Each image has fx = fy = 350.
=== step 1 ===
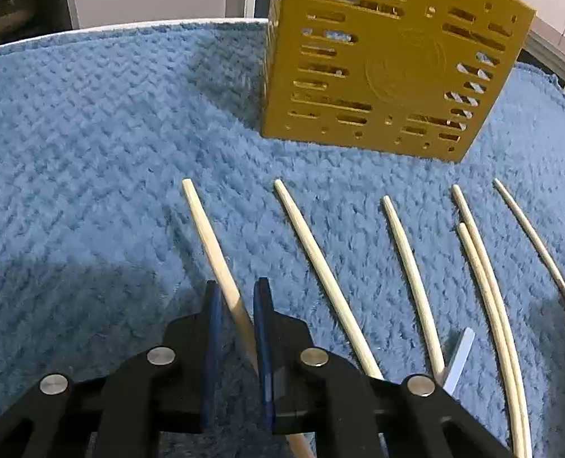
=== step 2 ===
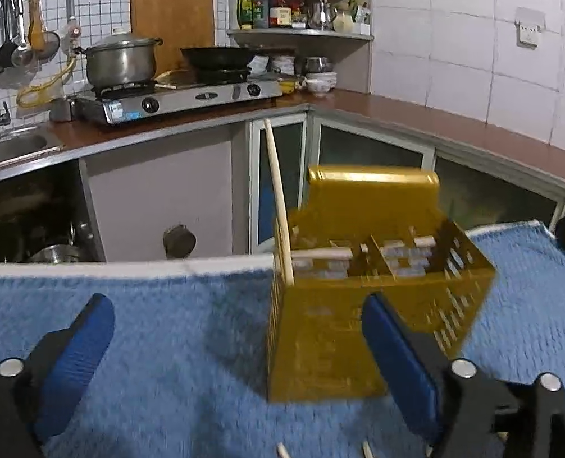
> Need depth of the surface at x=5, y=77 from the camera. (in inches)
34.6 inches
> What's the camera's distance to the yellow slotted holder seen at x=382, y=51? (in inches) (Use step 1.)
6.5 inches
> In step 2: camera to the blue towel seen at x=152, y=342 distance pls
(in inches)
11.6 inches
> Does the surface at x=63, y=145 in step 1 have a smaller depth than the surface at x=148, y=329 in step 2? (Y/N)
Y
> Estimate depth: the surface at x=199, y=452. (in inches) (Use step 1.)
4.4 inches
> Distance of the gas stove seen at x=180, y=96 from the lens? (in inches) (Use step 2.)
39.6 inches
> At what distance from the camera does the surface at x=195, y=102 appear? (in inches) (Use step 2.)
41.2 inches
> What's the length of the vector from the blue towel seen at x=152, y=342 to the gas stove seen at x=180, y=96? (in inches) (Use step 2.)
35.8 inches
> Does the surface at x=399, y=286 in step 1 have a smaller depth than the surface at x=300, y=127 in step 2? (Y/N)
Y
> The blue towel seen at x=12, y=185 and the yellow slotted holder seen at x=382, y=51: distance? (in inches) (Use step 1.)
8.9 inches
